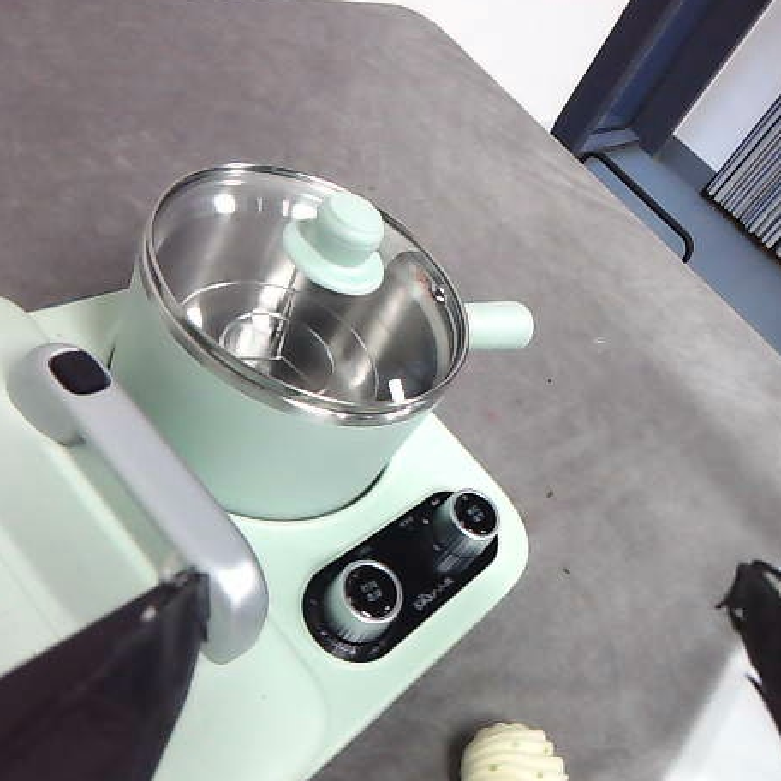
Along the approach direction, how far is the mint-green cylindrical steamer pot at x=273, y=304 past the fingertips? About 30.4 cm.
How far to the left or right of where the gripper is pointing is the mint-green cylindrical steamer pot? My estimate is 10.8 cm to the left.
